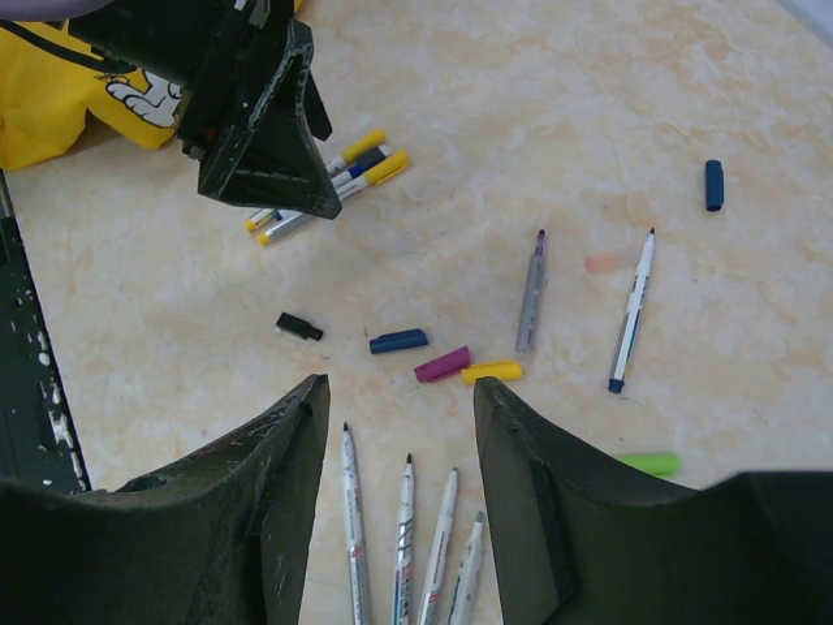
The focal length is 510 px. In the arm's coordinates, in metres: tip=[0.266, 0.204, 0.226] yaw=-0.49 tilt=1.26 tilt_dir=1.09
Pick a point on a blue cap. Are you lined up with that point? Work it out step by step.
Blue cap: at (406, 339)
Spot straight below the gripper: (421, 464)
Error right in the picture ≈ -0.011 m
Error up in the picture ≈ 0.086 m
Picture right, in the arm's axes = (cos(yaw), sin(yaw)) = (cos(-0.49), sin(-0.49)) = (0.882, -0.471)
Picture up, in the arm's axes = (-sin(yaw), cos(yaw)) = (0.471, 0.882)
Move = error right × picture right + error up × picture up = -0.011 × (0.882, -0.471) + 0.086 × (0.471, 0.882) = (0.031, 0.081) m
New position = tip + move = (0.266, 0.204) + (0.031, 0.081) = (0.297, 0.285) m
Distance to move = √(0.031² + 0.081²) = 0.087 m
Lined up (within 0.02 m)? 0.087 ≥ 0.02, so no
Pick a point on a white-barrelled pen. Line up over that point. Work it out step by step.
White-barrelled pen: at (430, 604)
Spot straight below the gripper: (421, 464)
Error right in the picture ≈ 0.004 m
Error up in the picture ≈ -0.084 m
Picture right, in the arm's axes = (cos(yaw), sin(yaw)) = (cos(-0.49), sin(-0.49)) = (0.882, -0.471)
Picture up, in the arm's axes = (-sin(yaw), cos(yaw)) = (0.471, 0.882)
Move = error right × picture right + error up × picture up = 0.004 × (0.882, -0.471) + (-0.084) × (0.471, 0.882) = (-0.036, -0.076) m
New position = tip + move = (0.266, 0.204) + (-0.036, -0.076) = (0.230, 0.128) m
Distance to move = √((-0.036)² + (-0.076)²) = 0.084 m
Already lined up (within 0.02 m)? 0.084 ≥ 0.02, so no
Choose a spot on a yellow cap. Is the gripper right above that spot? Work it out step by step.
Yellow cap: at (378, 136)
Spot straight below the gripper: (421, 464)
Error right in the picture ≈ -0.035 m
Error up in the picture ≈ 0.268 m
Picture right, in the arm's axes = (cos(yaw), sin(yaw)) = (cos(-0.49), sin(-0.49)) = (0.882, -0.471)
Picture up, in the arm's axes = (-sin(yaw), cos(yaw)) = (0.471, 0.882)
Move = error right × picture right + error up × picture up = -0.035 × (0.882, -0.471) + 0.268 × (0.471, 0.882) = (0.095, 0.253) m
New position = tip + move = (0.266, 0.204) + (0.095, 0.253) = (0.361, 0.457) m
Distance to move = √(0.095² + 0.253²) = 0.270 m
Lined up (within 0.02 m)? 0.270 ≥ 0.02, so no
